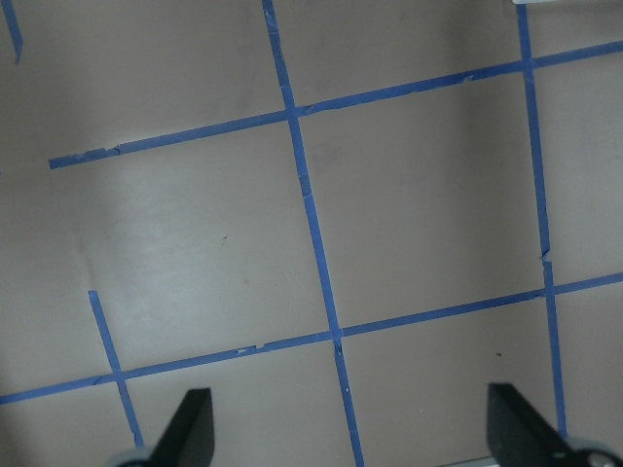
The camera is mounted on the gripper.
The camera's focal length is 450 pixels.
Along the viewing direction, how far away is point [367, 26]? In millimetres, please. Leave out the unit. Answer: 434
Give me the range from the camera to point [80, 441]. In millimetres, please. Leave out the unit. Answer: 516
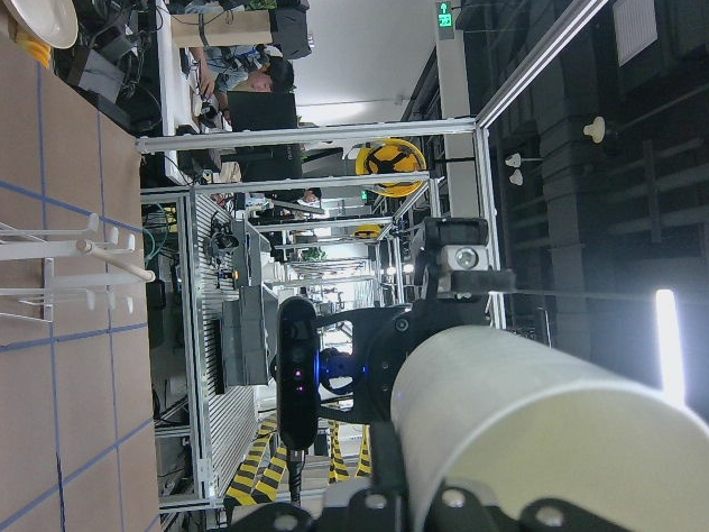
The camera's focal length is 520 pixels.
Along the viewing direction, how far away is point [121, 464]? In millimetres, please. Leave out the unit. Answer: 1106
Give me the range from the camera to point [71, 372]. In millimetres, please. Leave out the unit. Answer: 920
